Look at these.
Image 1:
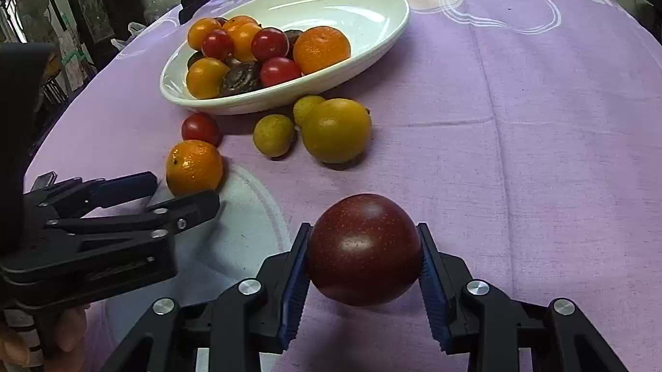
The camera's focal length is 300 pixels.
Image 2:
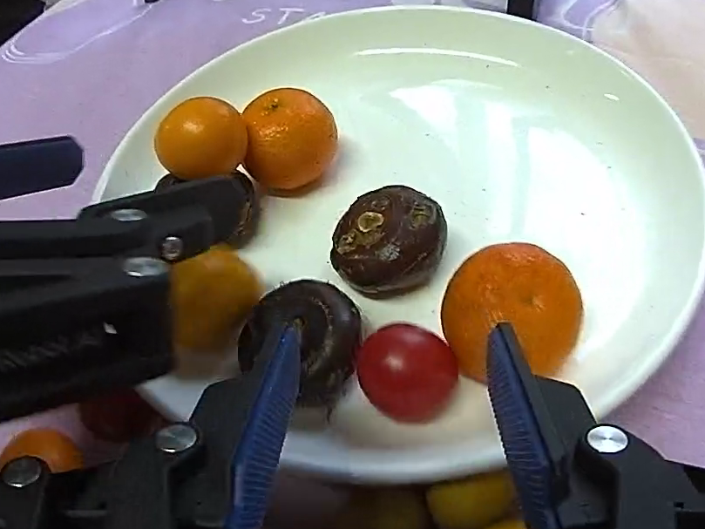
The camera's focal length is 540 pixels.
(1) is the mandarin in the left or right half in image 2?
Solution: right
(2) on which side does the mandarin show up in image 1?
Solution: left
